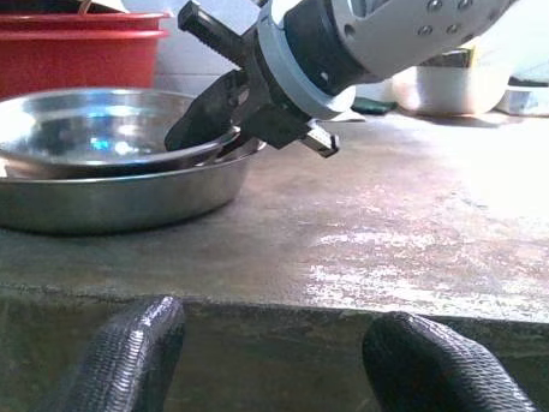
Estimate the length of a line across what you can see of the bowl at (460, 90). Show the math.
Real size ≈ 12.3 cm
Edge pixels: (393, 92), (505, 89)
Size in the image = √((505 − 393)² + (92 − 89)²) = 112 px
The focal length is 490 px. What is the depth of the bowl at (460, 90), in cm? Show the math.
Depth = focal length × real size ÷ size in the image = 490 × 12.3 ÷ 112 = 53.8 cm
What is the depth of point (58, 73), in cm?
44.6
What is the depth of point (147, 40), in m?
0.498
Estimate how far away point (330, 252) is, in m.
0.216
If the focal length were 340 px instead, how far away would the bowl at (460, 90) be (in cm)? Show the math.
Depth = focal length × real size ÷ size in the image = 340 × 12.3 ÷ 112 = 37.3 cm
